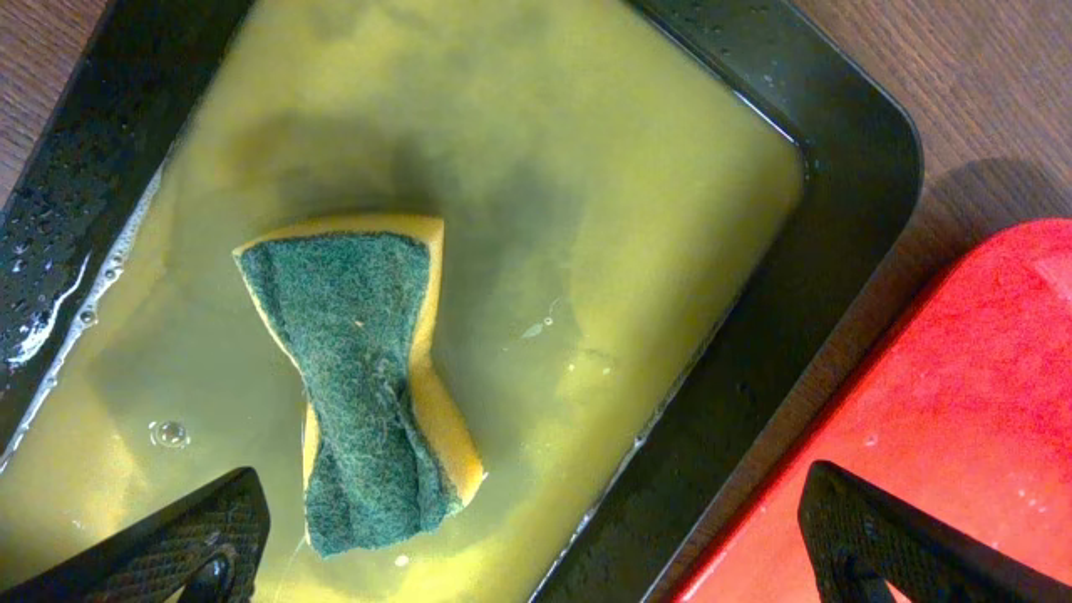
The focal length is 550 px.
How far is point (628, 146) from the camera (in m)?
0.175
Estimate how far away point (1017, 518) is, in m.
0.247
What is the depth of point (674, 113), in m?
0.175
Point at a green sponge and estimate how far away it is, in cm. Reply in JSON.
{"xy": [337, 278], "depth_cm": 13.9}
